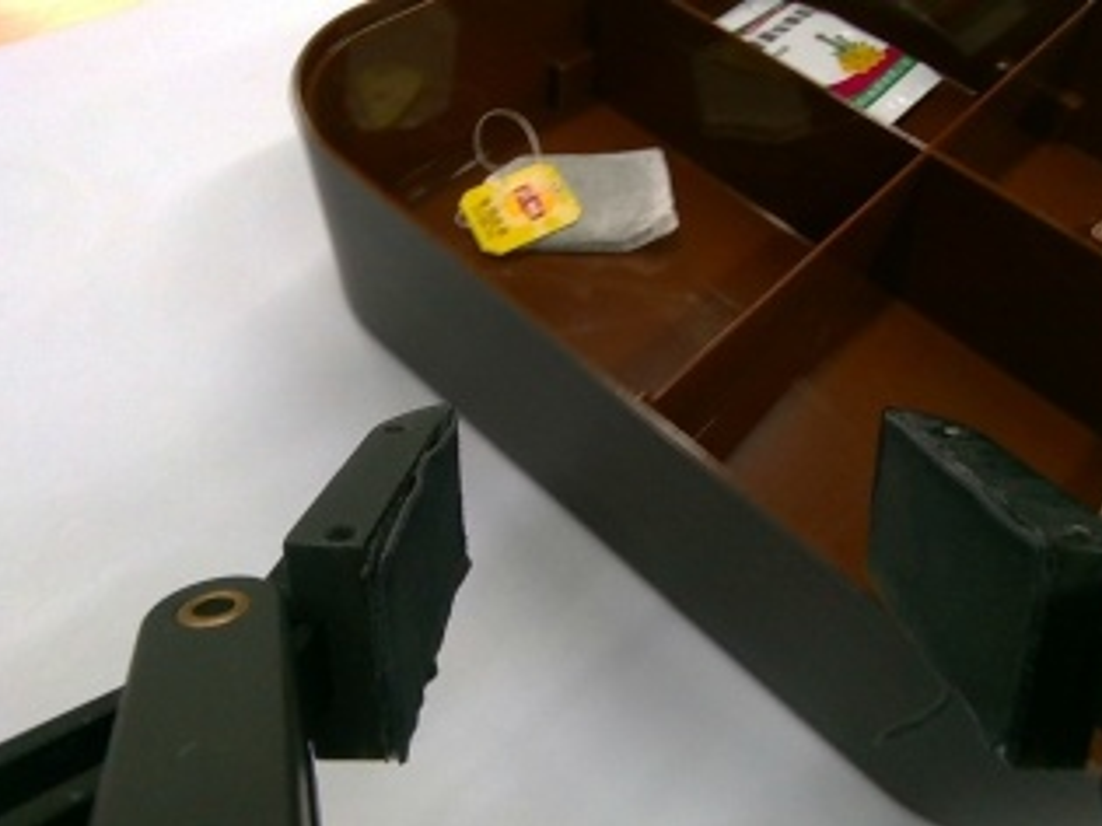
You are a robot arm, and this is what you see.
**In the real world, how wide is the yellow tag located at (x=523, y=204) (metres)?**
~0.03 metres

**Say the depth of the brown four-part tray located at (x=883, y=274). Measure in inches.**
~9 inches

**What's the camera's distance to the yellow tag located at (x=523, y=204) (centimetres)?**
~23 centimetres

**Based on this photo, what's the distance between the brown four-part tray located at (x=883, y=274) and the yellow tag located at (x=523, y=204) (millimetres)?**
~113 millimetres

